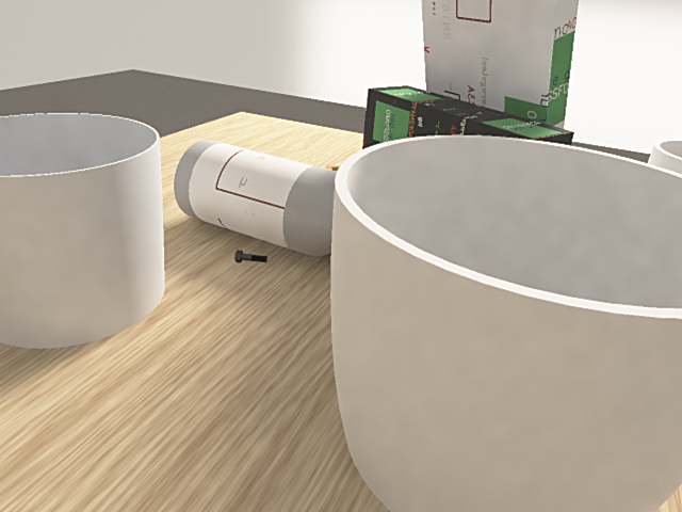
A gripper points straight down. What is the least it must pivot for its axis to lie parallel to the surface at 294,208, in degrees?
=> 23
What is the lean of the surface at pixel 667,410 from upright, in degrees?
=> 1
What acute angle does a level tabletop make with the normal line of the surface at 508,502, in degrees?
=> 7
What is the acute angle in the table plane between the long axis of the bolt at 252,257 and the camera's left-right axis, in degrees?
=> 6
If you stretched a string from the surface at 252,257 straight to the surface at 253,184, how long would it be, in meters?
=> 0.05
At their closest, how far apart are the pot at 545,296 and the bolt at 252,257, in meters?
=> 0.12
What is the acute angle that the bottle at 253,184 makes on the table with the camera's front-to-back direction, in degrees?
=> 63
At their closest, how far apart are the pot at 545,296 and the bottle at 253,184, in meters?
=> 0.06
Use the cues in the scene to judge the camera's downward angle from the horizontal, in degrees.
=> 28
